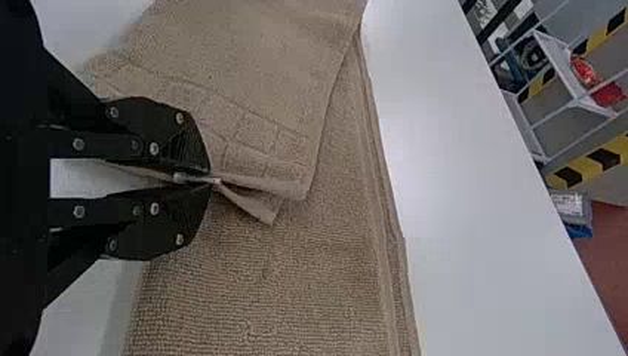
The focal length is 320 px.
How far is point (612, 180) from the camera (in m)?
1.844
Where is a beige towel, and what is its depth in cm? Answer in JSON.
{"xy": [236, 60], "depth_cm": 27.1}
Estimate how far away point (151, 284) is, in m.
0.174
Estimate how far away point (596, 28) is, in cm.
183.4
